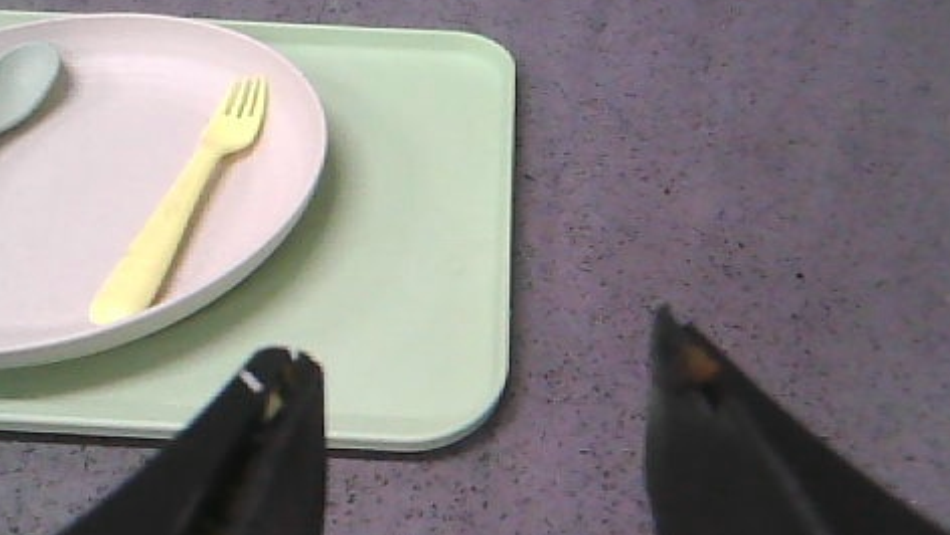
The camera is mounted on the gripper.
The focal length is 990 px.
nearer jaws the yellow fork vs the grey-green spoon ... yellow fork
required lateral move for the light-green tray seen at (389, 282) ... left
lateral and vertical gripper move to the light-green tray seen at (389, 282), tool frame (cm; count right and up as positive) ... (-3.4, -12.4)
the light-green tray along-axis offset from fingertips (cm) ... 25.6
